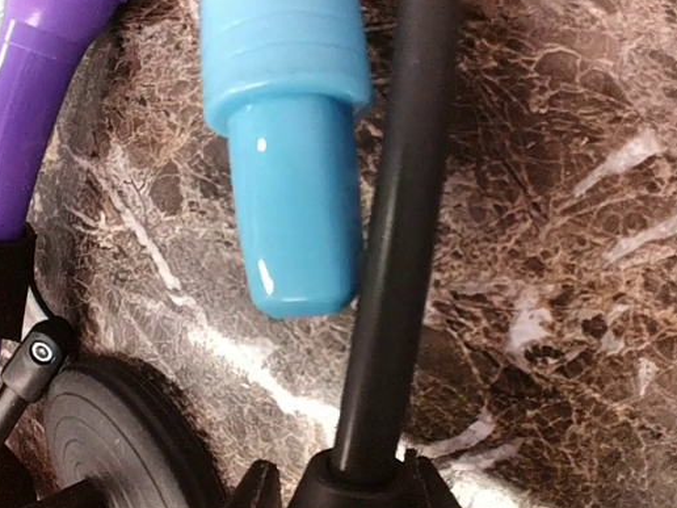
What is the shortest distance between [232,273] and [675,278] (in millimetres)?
115

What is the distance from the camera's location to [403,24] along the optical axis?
0.070 meters

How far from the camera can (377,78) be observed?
0.343ft

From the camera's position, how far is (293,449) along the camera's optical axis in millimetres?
126

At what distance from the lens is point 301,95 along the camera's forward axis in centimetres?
6.9

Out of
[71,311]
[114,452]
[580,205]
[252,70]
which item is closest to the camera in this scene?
[252,70]

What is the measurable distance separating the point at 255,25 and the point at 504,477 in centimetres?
11.3

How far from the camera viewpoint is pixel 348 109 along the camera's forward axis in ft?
0.239

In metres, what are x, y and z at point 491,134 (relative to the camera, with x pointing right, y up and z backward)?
(0.034, 0.027, -0.094)

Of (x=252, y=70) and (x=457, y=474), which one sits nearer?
(x=252, y=70)

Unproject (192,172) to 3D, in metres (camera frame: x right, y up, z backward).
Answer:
(-0.046, 0.025, -0.134)

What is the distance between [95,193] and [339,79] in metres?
0.132

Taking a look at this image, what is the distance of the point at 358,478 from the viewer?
69 millimetres

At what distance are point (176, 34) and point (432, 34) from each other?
104mm

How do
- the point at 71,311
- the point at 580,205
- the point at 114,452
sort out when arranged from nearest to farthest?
the point at 580,205
the point at 114,452
the point at 71,311

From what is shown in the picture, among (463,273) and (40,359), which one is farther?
(40,359)

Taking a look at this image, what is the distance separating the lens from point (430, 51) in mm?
67

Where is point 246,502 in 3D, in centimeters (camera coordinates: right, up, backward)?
(-1.7, -4.5, -7.3)

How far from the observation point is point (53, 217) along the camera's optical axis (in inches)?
6.91

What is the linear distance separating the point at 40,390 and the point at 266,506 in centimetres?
14.2

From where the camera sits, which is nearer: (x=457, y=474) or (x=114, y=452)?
(x=457, y=474)

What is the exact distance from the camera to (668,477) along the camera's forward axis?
7.9 cm

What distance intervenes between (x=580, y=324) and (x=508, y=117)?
49 millimetres
